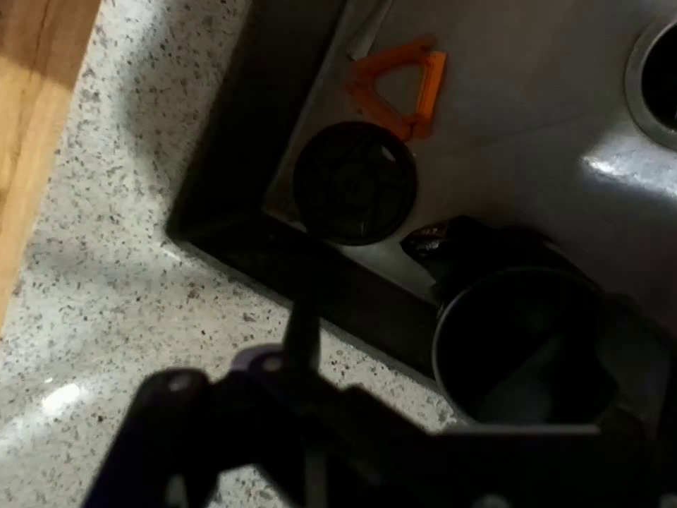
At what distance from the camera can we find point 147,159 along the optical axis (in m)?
0.323

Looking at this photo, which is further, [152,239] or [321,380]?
[152,239]

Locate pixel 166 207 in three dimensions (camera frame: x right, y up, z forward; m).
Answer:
(-0.107, 0.029, 0.328)

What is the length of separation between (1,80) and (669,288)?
1655 mm

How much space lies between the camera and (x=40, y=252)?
358 mm

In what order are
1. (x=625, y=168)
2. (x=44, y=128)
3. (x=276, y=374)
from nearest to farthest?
(x=276, y=374)
(x=625, y=168)
(x=44, y=128)

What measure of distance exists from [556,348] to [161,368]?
0.843 ft

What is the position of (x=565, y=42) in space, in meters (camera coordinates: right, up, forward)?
(0.176, 0.164, 0.395)

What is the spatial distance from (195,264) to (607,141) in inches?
12.87

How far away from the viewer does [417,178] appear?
439mm

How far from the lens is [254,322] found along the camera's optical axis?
331mm

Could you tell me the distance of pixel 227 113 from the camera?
0.321 metres

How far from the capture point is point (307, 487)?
100 mm

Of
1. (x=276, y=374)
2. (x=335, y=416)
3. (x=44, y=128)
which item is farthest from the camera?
(x=44, y=128)

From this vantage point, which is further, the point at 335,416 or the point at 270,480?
the point at 270,480

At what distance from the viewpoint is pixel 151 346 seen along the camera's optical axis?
1.159ft

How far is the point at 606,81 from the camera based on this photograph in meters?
0.394

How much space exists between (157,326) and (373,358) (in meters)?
0.146

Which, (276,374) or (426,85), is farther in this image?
(426,85)

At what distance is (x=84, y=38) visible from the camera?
136.3cm

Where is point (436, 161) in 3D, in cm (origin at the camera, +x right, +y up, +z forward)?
(8.3, 7.8, 43.4)

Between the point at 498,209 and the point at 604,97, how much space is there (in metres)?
0.117

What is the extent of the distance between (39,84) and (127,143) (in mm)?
1345
